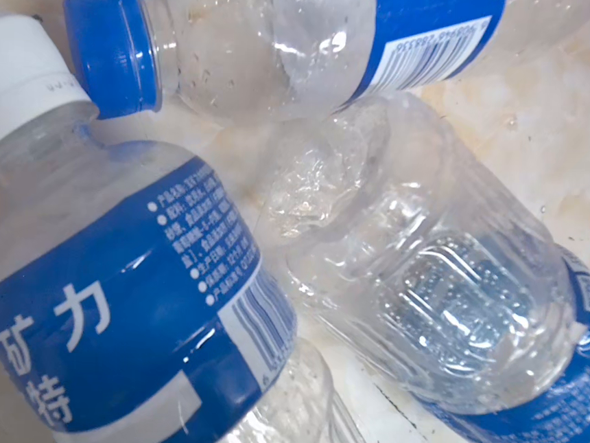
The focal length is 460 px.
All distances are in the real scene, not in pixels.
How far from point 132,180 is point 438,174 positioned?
0.249 ft

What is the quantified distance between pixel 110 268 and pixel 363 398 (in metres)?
0.130

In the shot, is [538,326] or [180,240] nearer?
[180,240]

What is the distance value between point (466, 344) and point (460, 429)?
0.153 feet

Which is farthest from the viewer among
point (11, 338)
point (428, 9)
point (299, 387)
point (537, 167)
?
point (537, 167)

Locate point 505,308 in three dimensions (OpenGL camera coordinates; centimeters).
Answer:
(5.0, -2.1, -12.7)

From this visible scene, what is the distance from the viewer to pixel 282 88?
0.122 meters

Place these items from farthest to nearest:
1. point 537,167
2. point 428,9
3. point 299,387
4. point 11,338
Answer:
1. point 537,167
2. point 428,9
3. point 299,387
4. point 11,338

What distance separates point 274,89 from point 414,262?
5.2cm

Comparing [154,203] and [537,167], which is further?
[537,167]

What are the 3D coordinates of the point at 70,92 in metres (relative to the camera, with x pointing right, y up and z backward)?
(-0.048, 0.026, -0.093)

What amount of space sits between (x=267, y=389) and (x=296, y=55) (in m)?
0.074

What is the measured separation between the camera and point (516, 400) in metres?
0.137

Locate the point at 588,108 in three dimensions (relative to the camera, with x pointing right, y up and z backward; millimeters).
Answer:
(133, 48, -256)

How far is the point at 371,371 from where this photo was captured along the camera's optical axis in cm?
18.2

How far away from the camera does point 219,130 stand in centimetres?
15.7

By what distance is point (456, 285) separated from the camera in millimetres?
122

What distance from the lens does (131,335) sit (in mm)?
77

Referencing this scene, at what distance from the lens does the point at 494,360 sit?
0.428 feet

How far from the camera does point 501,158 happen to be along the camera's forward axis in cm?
22.4

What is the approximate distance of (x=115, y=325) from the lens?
0.249 ft

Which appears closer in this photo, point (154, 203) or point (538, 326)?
point (154, 203)

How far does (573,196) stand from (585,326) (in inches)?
4.85
